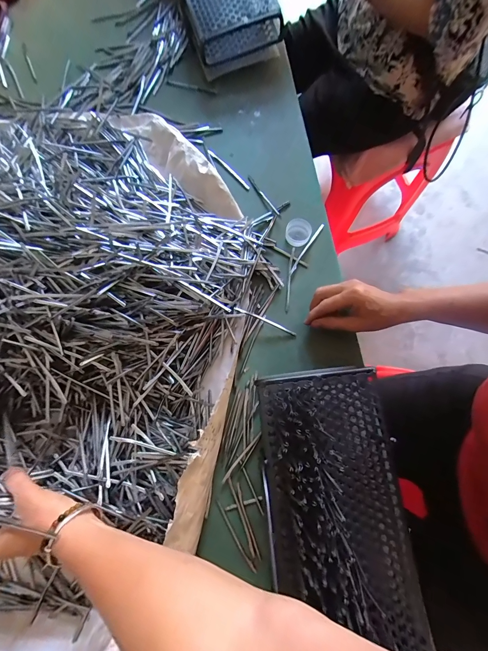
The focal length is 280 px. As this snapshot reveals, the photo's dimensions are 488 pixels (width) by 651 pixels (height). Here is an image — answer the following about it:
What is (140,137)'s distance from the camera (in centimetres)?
49.9

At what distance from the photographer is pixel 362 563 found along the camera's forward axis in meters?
0.302

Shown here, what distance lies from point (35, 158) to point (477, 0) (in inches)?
26.94

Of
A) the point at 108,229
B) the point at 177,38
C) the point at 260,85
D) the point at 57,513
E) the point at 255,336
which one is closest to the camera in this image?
the point at 57,513

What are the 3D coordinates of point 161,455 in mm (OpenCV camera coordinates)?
(-107, 170, 372)

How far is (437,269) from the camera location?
113.1 cm

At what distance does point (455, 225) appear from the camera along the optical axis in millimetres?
1186

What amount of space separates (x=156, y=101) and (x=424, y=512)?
2.915 ft

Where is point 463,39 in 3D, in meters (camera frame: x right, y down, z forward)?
(0.328, -0.426, 0.425)

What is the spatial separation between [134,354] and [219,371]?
123mm

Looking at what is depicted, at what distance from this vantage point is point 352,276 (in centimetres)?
121.5

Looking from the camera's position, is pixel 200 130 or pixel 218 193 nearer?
pixel 218 193

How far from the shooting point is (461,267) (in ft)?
3.735

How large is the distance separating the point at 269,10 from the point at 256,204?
330 mm

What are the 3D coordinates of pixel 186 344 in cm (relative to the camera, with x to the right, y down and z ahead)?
(-8.3, 2.8, 41.2)

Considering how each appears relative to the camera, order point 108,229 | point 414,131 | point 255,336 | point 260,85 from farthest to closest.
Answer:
point 414,131 > point 260,85 > point 255,336 > point 108,229

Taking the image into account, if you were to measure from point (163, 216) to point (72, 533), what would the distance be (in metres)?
0.410

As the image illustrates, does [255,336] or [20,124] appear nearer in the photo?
[255,336]

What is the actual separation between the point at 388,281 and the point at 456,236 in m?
0.315

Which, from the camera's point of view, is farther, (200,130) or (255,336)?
(200,130)

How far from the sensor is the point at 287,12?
2.516ft

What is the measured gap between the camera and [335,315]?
1.303ft

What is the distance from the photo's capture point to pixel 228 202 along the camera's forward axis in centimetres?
46.6
